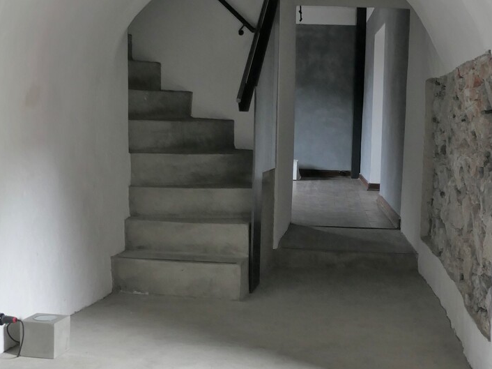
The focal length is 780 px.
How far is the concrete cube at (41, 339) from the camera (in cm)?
308.7
